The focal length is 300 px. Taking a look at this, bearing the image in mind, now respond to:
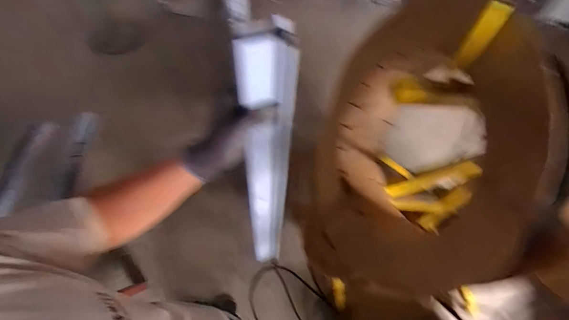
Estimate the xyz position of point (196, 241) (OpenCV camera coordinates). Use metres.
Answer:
(-0.511, 0.472, 1.759)

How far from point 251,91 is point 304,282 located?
1.321 m

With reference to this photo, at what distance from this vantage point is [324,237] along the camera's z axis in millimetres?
1426

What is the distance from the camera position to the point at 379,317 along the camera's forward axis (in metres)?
1.353

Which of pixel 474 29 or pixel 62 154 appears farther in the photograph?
pixel 62 154

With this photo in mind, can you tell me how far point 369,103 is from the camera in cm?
90.7

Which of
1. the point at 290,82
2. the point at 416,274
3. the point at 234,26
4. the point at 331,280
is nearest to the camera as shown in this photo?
the point at 234,26

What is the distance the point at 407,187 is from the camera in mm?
953

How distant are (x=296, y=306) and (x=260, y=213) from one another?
1094mm

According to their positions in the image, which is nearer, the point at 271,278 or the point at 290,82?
the point at 290,82

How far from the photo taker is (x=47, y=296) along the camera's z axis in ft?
0.890

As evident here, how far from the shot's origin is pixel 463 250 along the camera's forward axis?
1130 millimetres

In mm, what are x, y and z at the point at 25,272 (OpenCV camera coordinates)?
(-239, 104, 279)

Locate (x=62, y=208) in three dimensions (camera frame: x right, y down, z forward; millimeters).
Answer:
(-297, 65, 406)

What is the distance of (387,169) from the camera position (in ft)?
3.141

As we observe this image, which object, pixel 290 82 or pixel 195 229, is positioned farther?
pixel 195 229

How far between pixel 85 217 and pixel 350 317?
133.8 centimetres

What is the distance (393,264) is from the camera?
1265 millimetres

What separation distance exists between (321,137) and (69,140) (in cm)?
87.3

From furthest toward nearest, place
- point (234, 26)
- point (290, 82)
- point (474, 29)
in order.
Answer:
point (474, 29) > point (290, 82) > point (234, 26)

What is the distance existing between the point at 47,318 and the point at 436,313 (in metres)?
1.405

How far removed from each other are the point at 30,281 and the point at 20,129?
2.971 feet

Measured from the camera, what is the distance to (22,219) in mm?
379
